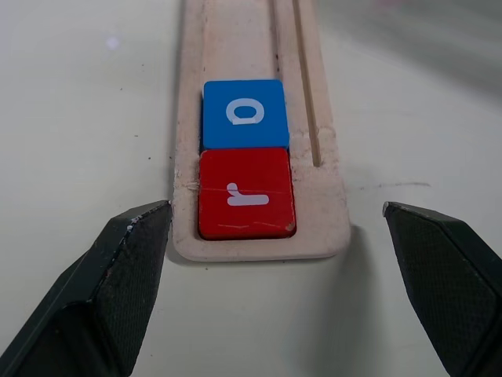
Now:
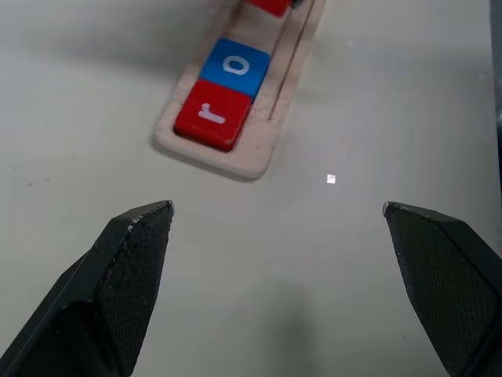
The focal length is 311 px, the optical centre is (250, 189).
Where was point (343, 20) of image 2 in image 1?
out of view
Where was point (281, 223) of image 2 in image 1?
hidden
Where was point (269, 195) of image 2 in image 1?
hidden
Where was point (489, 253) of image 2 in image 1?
on the gripper
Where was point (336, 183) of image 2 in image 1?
out of view
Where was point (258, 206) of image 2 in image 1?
hidden
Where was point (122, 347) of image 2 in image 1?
on the gripper
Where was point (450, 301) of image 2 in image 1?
on the gripper
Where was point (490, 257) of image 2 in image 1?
on the gripper
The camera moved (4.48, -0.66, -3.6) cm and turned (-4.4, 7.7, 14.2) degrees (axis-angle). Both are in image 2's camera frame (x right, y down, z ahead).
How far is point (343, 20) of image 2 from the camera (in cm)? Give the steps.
In image 1: out of view, so can't triangulate
Estimated depth ≈ 19.5 cm
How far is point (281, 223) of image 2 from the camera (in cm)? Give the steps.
In image 1: hidden, so can't triangulate
Estimated depth ≈ 14.5 cm
